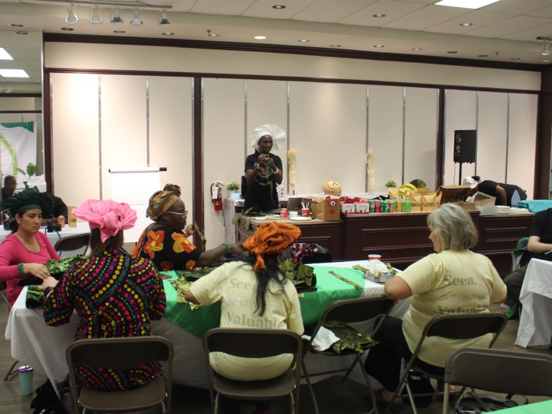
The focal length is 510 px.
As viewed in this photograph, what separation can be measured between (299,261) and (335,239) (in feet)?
7.21

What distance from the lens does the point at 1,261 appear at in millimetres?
3157

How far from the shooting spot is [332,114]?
8.51 m

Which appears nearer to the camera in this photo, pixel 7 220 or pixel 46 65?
pixel 7 220

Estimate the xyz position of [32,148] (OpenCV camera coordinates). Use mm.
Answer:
(-3415, -822, 7081)

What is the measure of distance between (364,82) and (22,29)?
5.26 metres

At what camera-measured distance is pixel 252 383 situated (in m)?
2.43

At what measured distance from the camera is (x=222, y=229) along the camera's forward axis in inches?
318

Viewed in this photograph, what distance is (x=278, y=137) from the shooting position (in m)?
5.96

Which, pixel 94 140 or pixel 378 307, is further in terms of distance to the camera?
pixel 94 140

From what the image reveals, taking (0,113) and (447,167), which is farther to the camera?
(447,167)

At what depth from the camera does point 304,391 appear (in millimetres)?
3327

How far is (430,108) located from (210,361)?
7.71 meters

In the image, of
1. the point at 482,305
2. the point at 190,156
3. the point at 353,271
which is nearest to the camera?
the point at 482,305

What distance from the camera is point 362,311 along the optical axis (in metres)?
2.76

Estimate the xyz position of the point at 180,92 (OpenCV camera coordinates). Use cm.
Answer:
(-144, -174, 771)

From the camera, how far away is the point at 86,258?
8.15 feet

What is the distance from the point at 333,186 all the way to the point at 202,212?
7.03ft

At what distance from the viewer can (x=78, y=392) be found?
2.51 metres

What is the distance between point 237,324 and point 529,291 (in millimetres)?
2608

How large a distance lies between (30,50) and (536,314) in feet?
22.3

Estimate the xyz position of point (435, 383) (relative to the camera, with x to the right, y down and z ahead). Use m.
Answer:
(1.07, 1.18, 3.45)

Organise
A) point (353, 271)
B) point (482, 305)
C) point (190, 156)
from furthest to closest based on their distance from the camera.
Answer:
point (190, 156) > point (353, 271) > point (482, 305)
